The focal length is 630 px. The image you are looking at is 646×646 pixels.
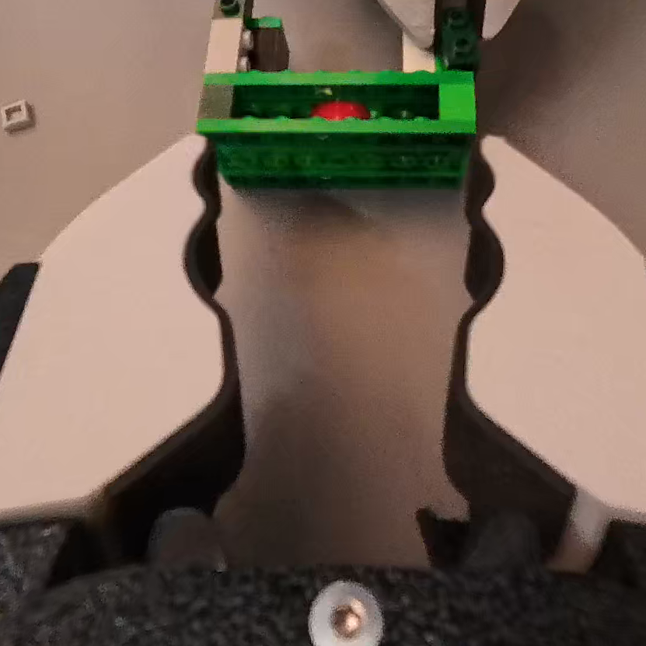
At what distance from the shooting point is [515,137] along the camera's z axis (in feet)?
0.544

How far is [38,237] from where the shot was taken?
0.174 meters

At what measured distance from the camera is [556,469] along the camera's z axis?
6.9cm

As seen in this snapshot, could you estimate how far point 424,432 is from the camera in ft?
0.497

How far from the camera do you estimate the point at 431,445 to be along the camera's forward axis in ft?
0.495

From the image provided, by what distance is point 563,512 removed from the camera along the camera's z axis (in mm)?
70

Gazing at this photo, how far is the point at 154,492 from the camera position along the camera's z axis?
72 millimetres

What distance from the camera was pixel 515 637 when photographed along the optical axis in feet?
0.180

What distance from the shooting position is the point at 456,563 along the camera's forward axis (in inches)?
5.71
